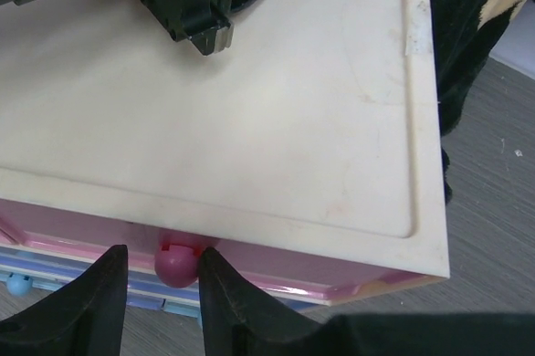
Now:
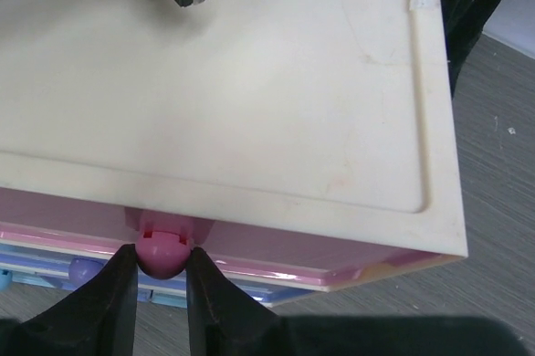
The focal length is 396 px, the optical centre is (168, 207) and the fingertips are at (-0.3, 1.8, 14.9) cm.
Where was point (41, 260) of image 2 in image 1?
[60, 267]
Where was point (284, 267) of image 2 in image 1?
[290, 281]
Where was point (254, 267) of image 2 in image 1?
[263, 280]
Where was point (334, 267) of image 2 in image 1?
[335, 283]
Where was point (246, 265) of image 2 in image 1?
[256, 279]
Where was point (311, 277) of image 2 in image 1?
[315, 292]
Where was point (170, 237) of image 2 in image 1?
[185, 250]
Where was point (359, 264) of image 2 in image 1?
[357, 281]
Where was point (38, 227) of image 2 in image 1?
[66, 239]
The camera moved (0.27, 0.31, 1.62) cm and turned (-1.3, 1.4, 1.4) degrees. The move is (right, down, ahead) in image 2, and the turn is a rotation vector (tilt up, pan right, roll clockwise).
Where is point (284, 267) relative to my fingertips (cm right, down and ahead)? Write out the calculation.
Same point in image 1: (290, 281)
Lens distortion: small
Corrected for the turn = (290, 281) rotated by (1.3, -1.4, -1.4) degrees = (281, 268)
Parallax in x = 281 - 284 = -3 px, too small to triangulate
Depth by eye ~ 16.2 cm
Right of the camera = (x - centre x) * depth / focal length = (284 - 168) * 16.2 / 396 = 4.7 cm
Down from the camera = (y - centre y) * depth / focal length = (267 - 207) * 16.2 / 396 = 2.5 cm
From the fingertips = (right, down, depth) - fingertips = (4.7, 2.5, 16.2) - (-0.3, 1.8, 14.9) = (5.0, 0.7, 1.3) cm
Between the fingers? no
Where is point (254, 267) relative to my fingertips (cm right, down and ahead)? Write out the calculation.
Same point in image 1: (263, 280)
Lens distortion: small
Corrected for the turn = (263, 280) rotated by (1.3, -1.4, -1.4) degrees = (254, 268)
Parallax in y = 268 - 267 = 1 px, too small to triangulate
Depth by eye ~ 16.5 cm
Right of the camera = (x - centre x) * depth / focal length = (254 - 168) * 16.5 / 396 = 3.6 cm
Down from the camera = (y - centre y) * depth / focal length = (267 - 207) * 16.5 / 396 = 2.5 cm
From the fingertips = (right, down, depth) - fingertips = (3.6, 2.5, 16.5) - (-0.3, 1.8, 14.9) = (3.9, 0.7, 1.6) cm
Between the fingers? maybe
